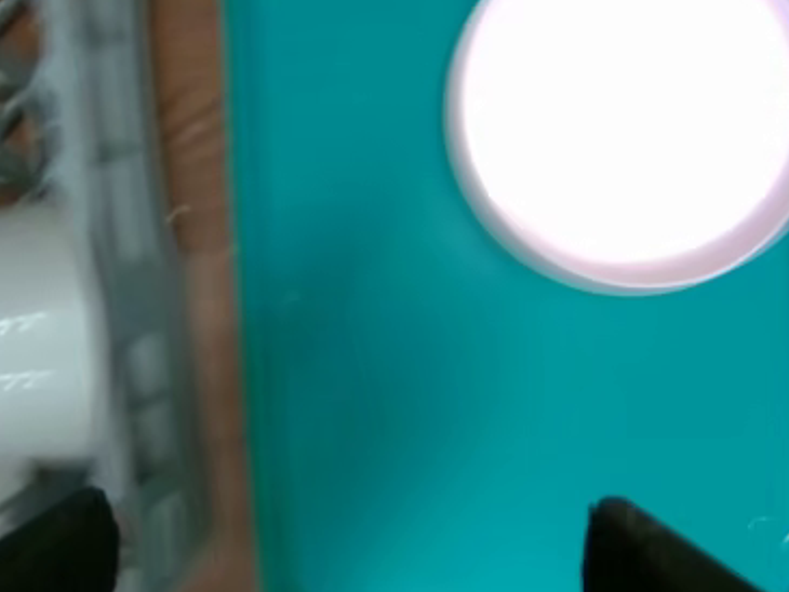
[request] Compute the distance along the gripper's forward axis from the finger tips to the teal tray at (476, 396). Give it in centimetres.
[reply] around 23.7 centimetres
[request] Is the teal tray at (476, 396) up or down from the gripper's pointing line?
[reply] down
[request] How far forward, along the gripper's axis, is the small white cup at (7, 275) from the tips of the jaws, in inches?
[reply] around 6.4 inches
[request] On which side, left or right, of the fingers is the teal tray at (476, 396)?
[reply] right
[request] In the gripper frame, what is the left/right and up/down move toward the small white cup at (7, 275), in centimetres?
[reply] left: 12.8 centimetres and down: 4.2 centimetres
